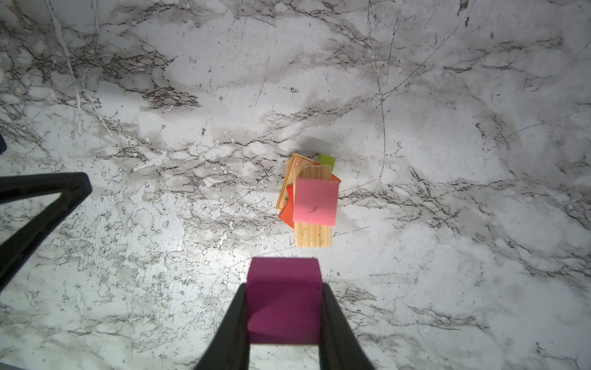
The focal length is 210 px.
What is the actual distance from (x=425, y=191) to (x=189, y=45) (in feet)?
1.04

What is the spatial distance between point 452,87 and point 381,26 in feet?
0.33

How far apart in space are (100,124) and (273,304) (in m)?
0.30

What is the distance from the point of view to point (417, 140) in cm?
23.6

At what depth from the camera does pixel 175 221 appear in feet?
0.85

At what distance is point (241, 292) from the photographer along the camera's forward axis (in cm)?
8.6

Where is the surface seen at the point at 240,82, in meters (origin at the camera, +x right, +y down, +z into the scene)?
(-0.053, -0.103, 0.239)

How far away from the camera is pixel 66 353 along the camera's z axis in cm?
28.3

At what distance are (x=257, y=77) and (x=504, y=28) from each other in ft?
0.89

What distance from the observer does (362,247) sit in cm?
25.1

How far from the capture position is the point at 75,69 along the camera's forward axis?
24.7cm

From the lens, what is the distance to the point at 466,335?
0.26 m

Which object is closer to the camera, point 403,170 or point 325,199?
point 325,199

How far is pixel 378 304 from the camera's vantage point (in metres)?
0.26

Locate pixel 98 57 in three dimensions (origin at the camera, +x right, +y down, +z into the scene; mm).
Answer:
(-223, -133, 244)

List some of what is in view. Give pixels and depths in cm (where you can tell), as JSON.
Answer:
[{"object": "tan wooden plank", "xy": [312, 236], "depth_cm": 16.3}, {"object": "pink wooden cube", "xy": [315, 200], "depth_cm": 14.6}, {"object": "lime-green block", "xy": [326, 159]}, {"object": "magenta wooden cube", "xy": [284, 307], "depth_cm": 8.3}]

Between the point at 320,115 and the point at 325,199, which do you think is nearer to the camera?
the point at 325,199
